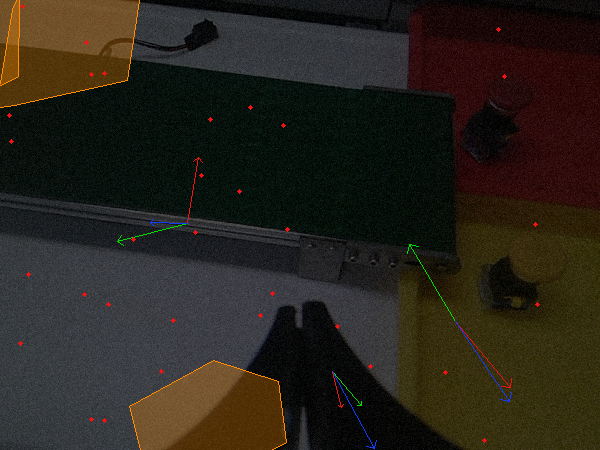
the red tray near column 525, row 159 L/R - Right.
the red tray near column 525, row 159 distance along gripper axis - 33.5 cm.
